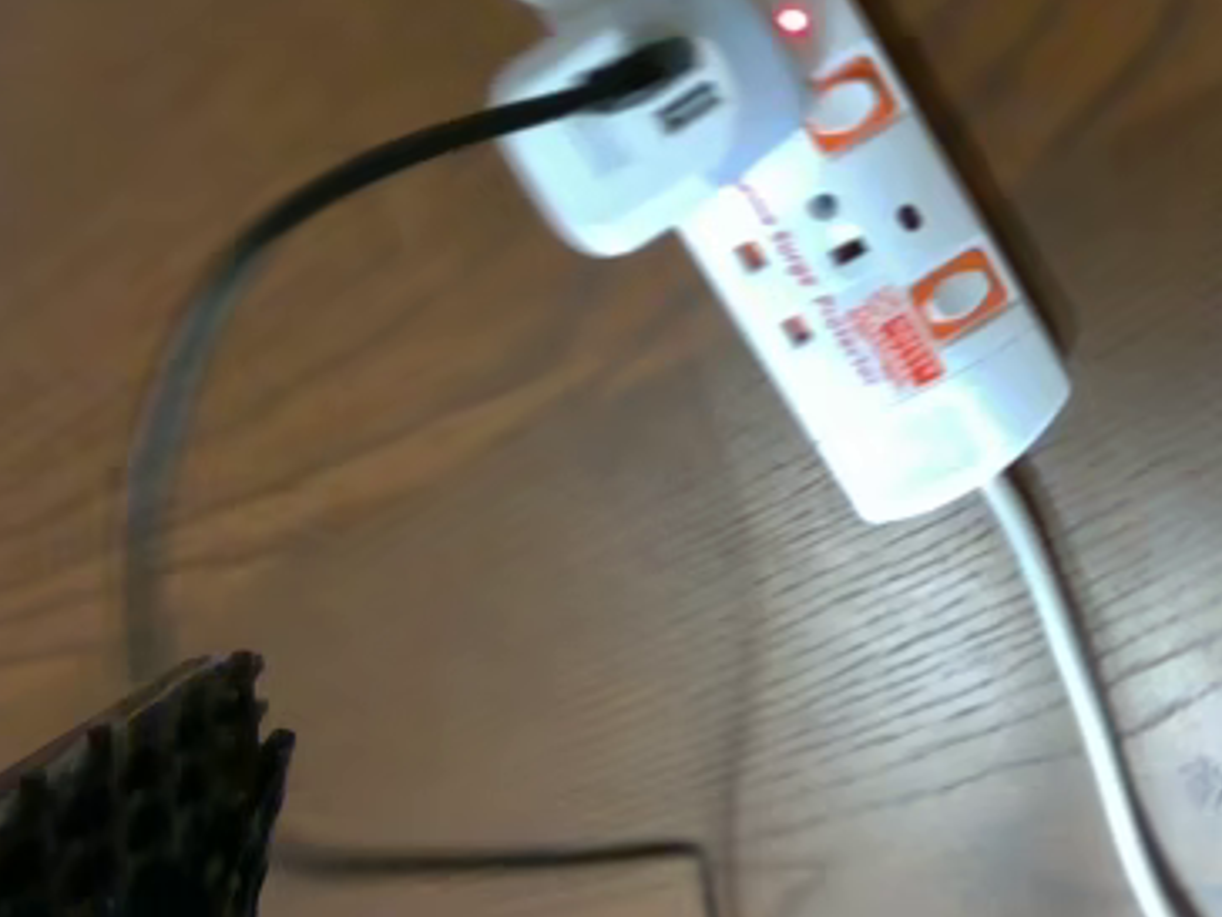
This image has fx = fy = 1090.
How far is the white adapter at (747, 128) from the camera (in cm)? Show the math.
Actual size ≈ 8.9 cm
Edges: (564, 237), (884, 47)
Size in the image = sqrt((884 - 564)^2 + (237 - 47)^2) = 372 px
Distance from the camera = focal length * actual size / size in the image = 1090 * 8.9 / 372 = 26.1 cm
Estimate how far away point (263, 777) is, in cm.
10.3
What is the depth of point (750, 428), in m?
0.32
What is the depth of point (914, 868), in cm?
35.9
